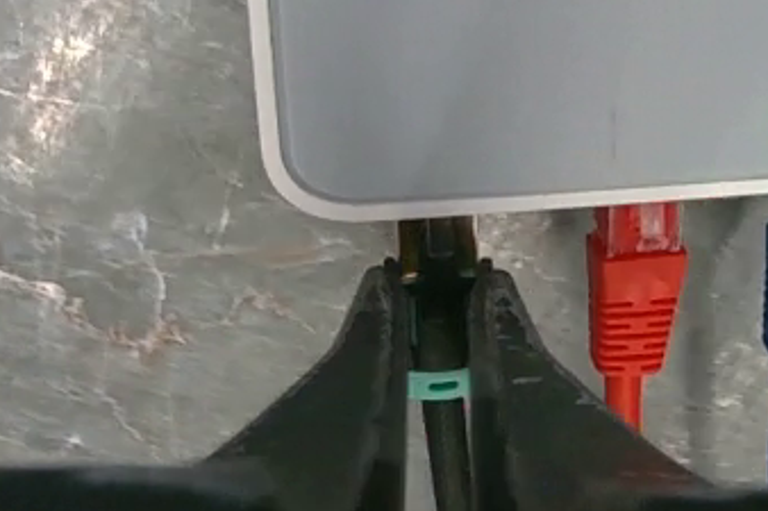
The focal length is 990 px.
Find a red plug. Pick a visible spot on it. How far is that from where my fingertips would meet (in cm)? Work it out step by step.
Where the fingertips would meet: at (445, 293), depth ≈ 14.9 cm
Red plug: at (639, 260), depth ≈ 15.2 cm
Forward = object depth - fingertip depth = 15.2 - 14.9 = 0.3 cm
Right of the fingertips ≈ 3.0 cm
Down from the fingertips ≈ -0.5 cm
Distance = √(forward² + right² + down²) = √(0.3² + 3.0² + (-0.5)²) = 3.1 cm
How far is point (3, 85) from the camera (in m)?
0.149
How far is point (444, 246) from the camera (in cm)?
14.1
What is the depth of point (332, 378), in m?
0.100
